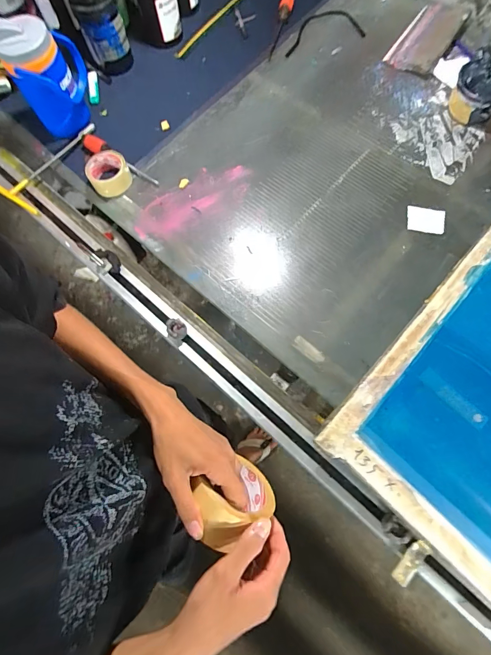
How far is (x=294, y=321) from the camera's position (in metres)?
0.737

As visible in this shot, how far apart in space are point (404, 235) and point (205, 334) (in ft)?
1.578

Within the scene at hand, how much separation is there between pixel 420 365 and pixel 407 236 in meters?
0.316

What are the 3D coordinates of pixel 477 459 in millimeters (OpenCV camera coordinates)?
(369, 209, 585)

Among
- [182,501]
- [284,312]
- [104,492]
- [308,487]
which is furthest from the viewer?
[308,487]

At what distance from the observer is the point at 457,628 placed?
122.9 cm

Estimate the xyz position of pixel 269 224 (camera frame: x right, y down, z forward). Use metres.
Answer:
(0.055, -0.232, 0.806)

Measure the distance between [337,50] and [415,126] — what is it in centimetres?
31.6

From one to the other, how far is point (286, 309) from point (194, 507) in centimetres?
44.9

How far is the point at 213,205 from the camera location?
0.824 m

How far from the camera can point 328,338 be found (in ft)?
2.358

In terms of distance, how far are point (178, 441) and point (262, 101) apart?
878 millimetres

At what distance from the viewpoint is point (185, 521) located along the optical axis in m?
0.377

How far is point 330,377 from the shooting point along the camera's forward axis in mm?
700

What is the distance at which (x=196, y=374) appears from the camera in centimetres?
151.7

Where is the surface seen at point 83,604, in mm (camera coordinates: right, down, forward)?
(-142, 242, 321)

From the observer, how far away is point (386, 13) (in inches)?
39.18

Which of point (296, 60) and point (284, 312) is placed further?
point (296, 60)

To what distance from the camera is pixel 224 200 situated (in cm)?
82.6

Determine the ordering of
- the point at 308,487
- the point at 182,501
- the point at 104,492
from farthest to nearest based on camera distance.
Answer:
the point at 308,487, the point at 182,501, the point at 104,492

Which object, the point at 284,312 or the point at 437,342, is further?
the point at 284,312

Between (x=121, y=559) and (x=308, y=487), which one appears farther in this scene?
(x=308, y=487)
